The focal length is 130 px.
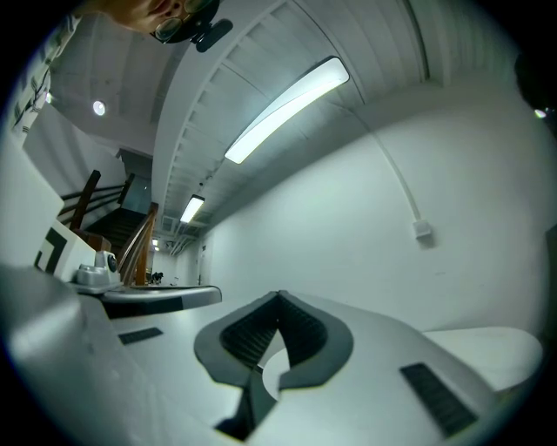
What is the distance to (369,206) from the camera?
76.8cm

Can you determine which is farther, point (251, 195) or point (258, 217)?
point (251, 195)

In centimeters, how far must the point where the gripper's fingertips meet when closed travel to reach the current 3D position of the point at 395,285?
84.5

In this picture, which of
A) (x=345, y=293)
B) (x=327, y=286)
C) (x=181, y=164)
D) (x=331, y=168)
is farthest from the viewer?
(x=181, y=164)

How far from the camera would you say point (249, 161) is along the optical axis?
1.621 m

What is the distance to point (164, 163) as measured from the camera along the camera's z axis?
1168 millimetres

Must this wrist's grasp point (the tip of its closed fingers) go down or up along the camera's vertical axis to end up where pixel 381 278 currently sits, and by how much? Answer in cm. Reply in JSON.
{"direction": "down", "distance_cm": 26.5}

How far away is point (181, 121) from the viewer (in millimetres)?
811

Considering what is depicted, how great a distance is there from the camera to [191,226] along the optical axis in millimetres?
3316

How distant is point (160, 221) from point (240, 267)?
2.767 meters

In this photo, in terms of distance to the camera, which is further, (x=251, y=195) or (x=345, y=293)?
(x=251, y=195)

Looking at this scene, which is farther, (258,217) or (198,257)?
(198,257)

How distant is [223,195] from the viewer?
229.2cm

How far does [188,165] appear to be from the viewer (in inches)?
59.87

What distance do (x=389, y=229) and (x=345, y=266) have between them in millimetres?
360

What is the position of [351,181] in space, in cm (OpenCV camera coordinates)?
(53.3, -31.6, 89.1)

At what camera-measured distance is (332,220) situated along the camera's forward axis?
3.066 feet

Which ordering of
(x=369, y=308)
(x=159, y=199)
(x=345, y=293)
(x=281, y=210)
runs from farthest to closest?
(x=159, y=199)
(x=281, y=210)
(x=345, y=293)
(x=369, y=308)

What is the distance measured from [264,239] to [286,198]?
1.642ft

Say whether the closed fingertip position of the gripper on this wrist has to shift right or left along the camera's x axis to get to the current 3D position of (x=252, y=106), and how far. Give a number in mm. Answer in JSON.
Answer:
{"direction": "left", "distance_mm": 247}

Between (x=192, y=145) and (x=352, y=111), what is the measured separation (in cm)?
180.1

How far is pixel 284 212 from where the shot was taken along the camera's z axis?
1.294 m

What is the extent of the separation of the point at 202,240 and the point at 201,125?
277.9cm

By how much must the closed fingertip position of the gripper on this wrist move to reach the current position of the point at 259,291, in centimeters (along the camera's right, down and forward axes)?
(-20.4, 64.8, 115.7)

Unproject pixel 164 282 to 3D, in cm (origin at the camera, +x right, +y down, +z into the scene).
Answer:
(-528.2, 268.3, 450.8)

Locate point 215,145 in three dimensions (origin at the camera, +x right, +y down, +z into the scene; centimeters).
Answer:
(-76.1, -92.5, 131.5)

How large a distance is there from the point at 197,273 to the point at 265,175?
289.9 cm
